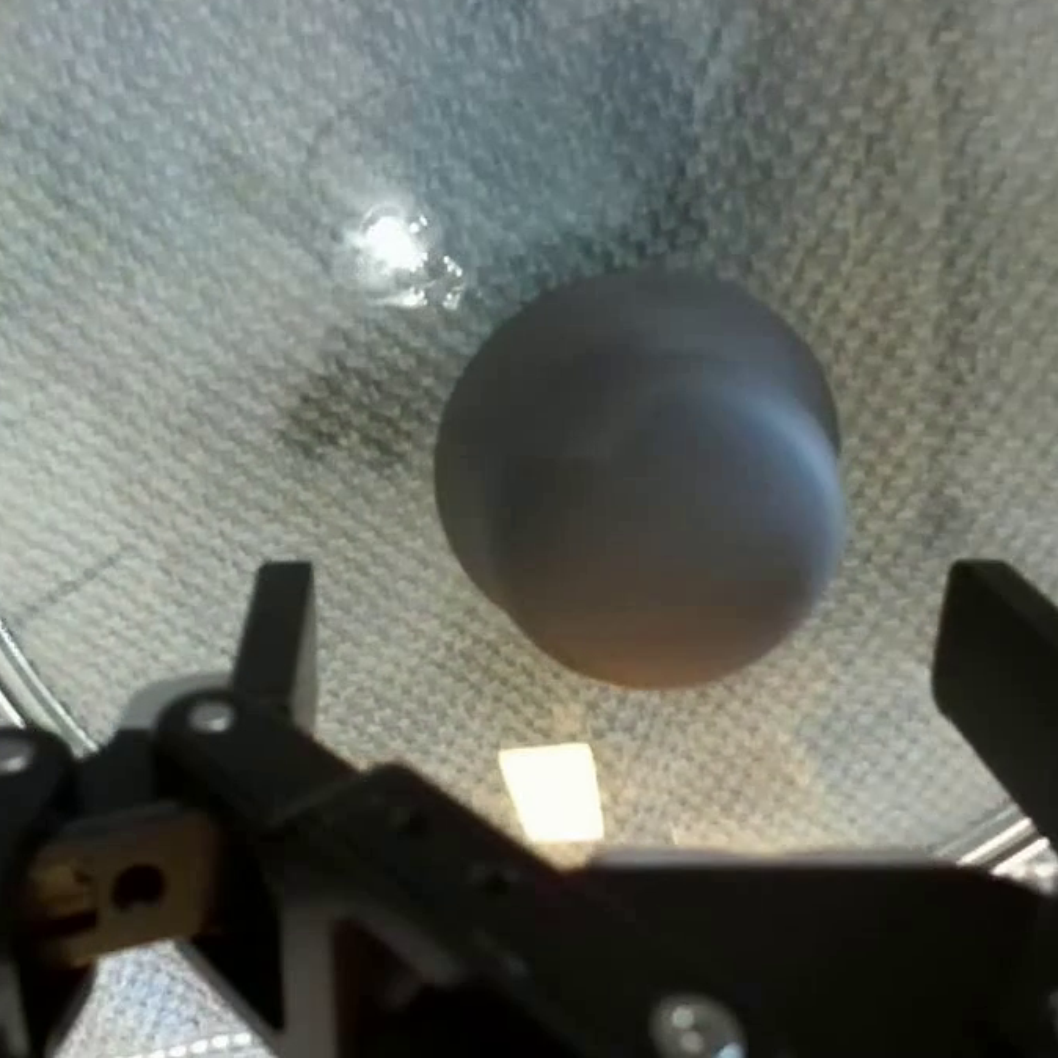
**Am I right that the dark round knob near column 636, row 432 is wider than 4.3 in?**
No

